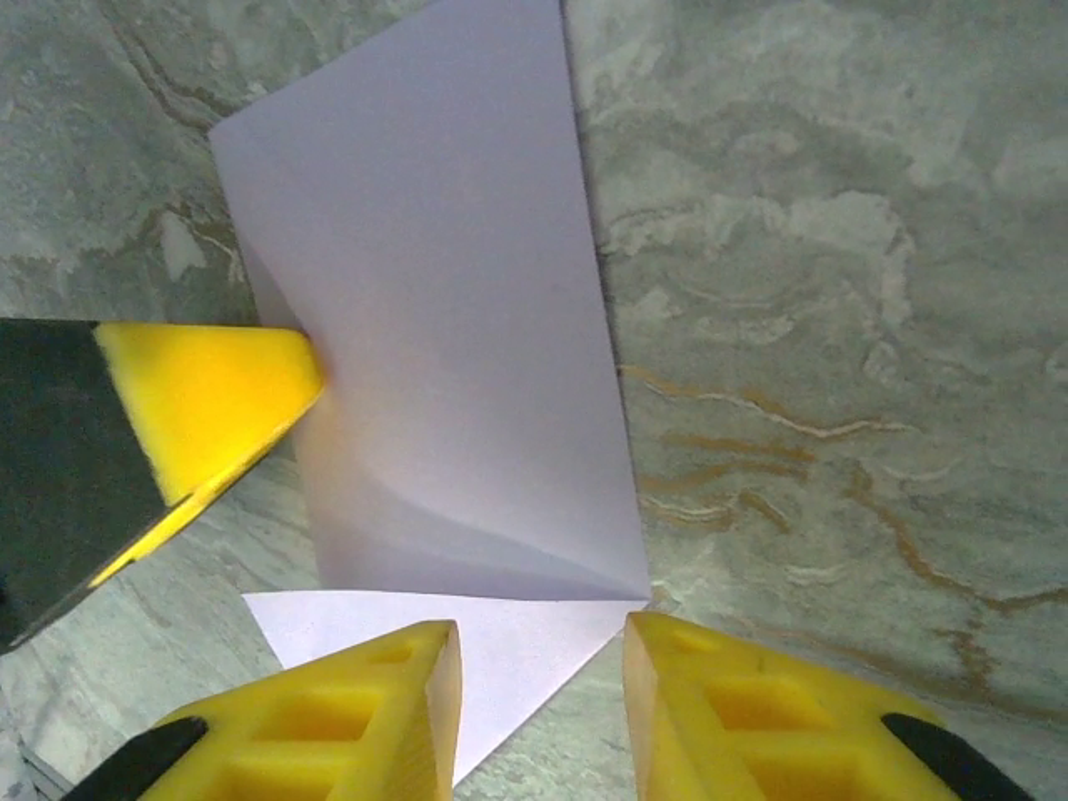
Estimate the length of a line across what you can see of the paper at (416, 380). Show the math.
True size ≈ 15.8 cm
Edge pixels: (364, 44), (476, 761)
Size in pixels = √((476 − 364)² + (761 − 44)²) = 726 px
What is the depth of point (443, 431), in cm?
13.2
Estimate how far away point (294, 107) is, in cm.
13.2
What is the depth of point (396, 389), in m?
0.137
